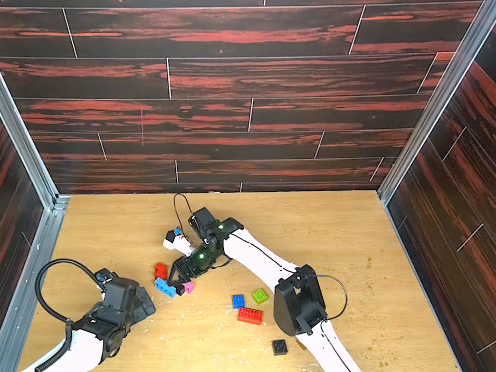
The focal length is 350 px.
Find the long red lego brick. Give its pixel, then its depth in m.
(248, 315), 0.931 m
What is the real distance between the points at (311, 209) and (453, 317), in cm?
50.0
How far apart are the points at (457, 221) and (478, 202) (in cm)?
8.1
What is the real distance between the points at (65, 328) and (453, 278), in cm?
96.0
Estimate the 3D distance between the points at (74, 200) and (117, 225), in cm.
21.0
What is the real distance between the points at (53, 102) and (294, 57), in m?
0.65
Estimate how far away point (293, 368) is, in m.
0.87
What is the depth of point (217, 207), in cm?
121.0
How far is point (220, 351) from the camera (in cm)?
89.1
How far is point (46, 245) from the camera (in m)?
1.13
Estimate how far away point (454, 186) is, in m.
0.91
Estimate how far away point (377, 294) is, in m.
1.00
